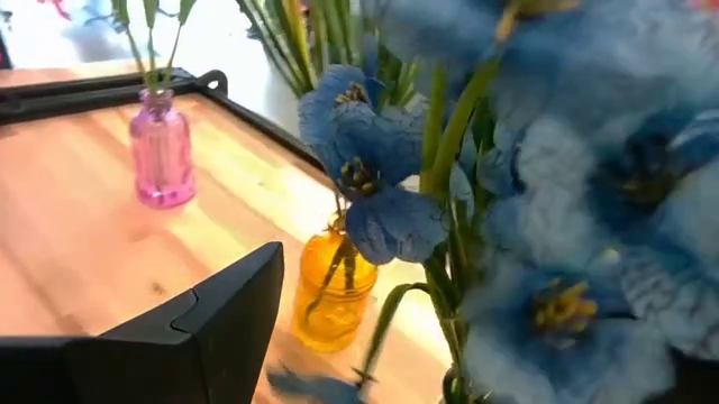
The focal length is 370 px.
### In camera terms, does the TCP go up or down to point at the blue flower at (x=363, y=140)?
up

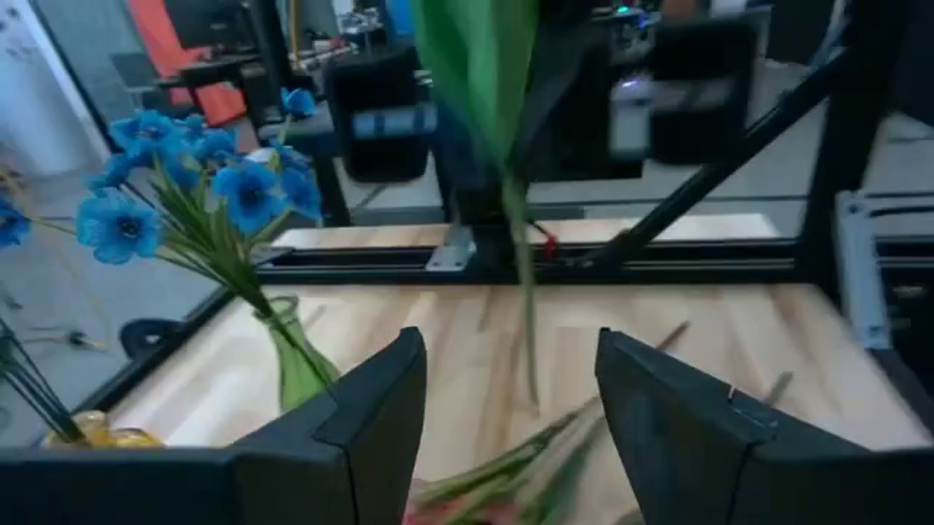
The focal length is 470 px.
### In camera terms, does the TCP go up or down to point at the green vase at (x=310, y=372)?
down

